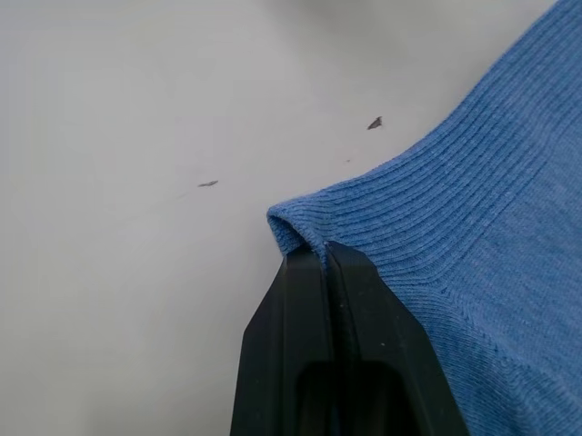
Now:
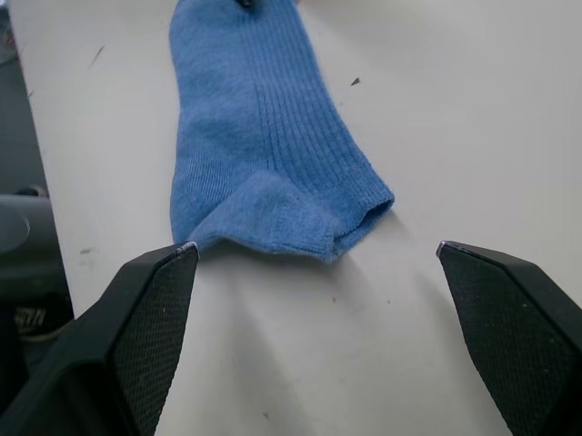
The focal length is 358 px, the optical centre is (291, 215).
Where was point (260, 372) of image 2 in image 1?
out of view
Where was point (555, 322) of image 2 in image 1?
on the gripper
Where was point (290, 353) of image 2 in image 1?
out of view
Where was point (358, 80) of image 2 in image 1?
[379, 120]
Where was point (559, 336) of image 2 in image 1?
on the gripper
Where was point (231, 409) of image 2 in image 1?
out of view
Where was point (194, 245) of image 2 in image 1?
on the gripper
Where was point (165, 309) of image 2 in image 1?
on the gripper
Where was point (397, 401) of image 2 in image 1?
out of view
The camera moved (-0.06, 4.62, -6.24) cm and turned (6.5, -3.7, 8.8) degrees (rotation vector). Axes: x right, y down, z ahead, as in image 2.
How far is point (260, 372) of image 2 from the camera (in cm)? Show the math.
Same point in image 1: out of view, so can't triangulate
Depth by eye ≈ 12.4 cm
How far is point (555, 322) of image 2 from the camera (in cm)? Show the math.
Same point in image 1: it moves with the camera, so can't triangulate
Depth by eye ≈ 6.0 cm
